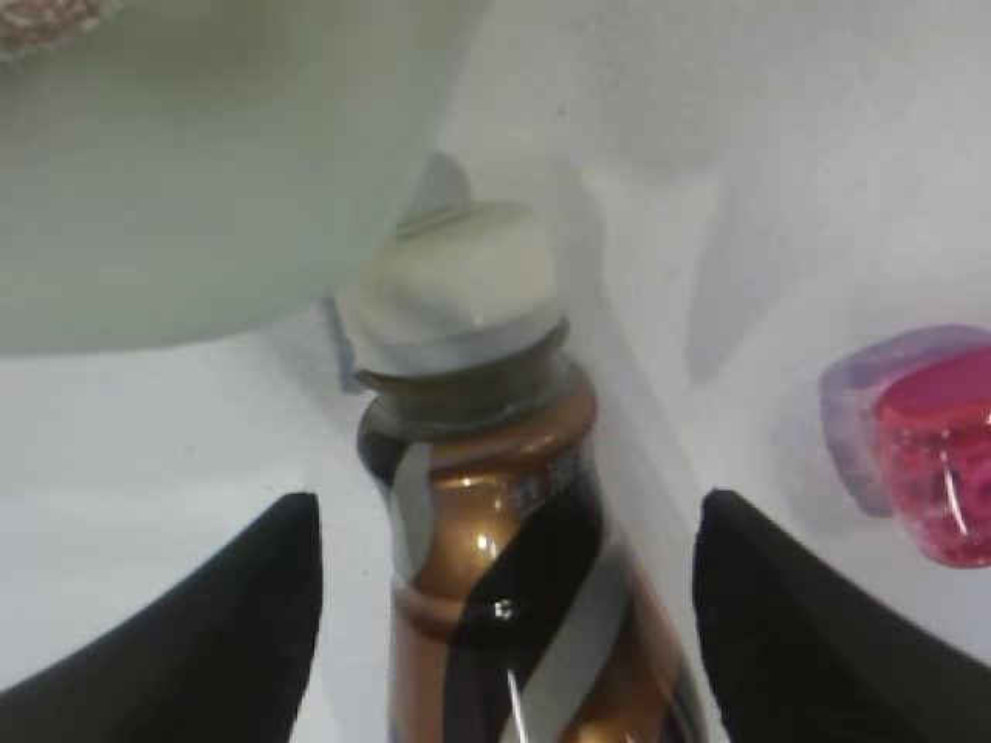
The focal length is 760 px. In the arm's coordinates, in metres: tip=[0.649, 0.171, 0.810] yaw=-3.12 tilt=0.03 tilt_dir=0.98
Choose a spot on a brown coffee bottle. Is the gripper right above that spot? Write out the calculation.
Brown coffee bottle: pixel (531, 635)
Where the gripper would land: (510, 547)
Error right in the picture ≈ 0.003 m
Error up in the picture ≈ -0.006 m
Picture right, in the arm's axes = (cos(yaw), sin(yaw)) = (cos(-3.12), sin(-3.12)) = (-1.000, -0.022)
Picture up, in the arm's axes = (-sin(yaw), cos(yaw)) = (0.022, -1.000)
Move = error right × picture right + error up × picture up = 0.003 × (-1.000, -0.022) + (-0.006) × (0.022, -1.000) = (-0.003, 0.006) m
Target = tip + move = (0.649, 0.171) + (-0.003, 0.006) = (0.646, 0.177) m
Distance to move = √((-0.003)² + 0.006²) = 0.007 m
Lined up (within 0.02 m)? 0.007 < 0.02, so yes
